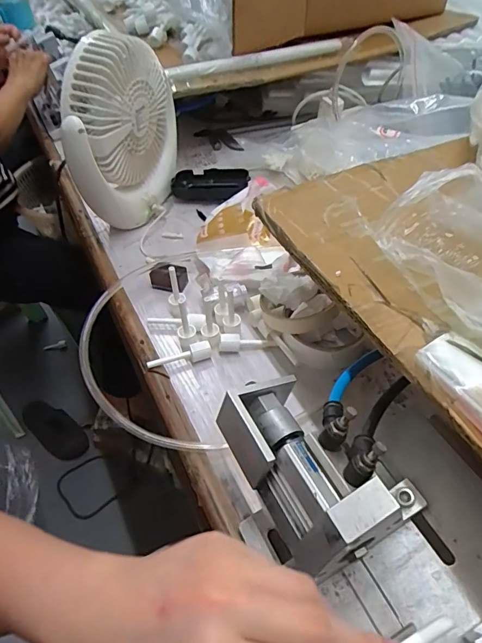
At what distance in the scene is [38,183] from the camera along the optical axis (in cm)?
104.3

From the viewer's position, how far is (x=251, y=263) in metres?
0.48

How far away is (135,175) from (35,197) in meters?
0.63

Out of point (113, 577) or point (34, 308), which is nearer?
point (113, 577)

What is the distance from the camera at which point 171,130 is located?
2.029 ft

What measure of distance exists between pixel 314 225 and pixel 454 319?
0.14 meters

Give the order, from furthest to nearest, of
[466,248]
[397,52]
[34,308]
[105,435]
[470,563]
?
[34,308] > [105,435] > [397,52] > [466,248] > [470,563]

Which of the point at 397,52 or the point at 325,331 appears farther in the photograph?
the point at 397,52

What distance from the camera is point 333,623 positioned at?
19.7 cm

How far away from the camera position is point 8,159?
39.40 inches

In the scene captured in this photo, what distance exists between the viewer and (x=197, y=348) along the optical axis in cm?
44.1

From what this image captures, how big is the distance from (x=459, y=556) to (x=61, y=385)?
1.31 meters

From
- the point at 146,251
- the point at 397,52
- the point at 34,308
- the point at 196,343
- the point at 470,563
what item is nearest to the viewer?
the point at 470,563

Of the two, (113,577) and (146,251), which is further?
(146,251)

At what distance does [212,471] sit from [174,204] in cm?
40.3

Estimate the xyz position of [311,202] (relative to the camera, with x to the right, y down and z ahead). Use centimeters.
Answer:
(6.2, -10.5, 38.5)

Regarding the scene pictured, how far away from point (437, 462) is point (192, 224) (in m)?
0.44

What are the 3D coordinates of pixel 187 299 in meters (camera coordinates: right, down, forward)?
(-0.062, -0.026, 0.514)

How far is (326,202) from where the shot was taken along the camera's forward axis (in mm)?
384

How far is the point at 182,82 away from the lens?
622 mm

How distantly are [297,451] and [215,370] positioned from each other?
0.18 metres

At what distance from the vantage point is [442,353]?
10.00 inches

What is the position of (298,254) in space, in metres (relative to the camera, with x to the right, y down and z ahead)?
(0.045, -0.052, 0.338)
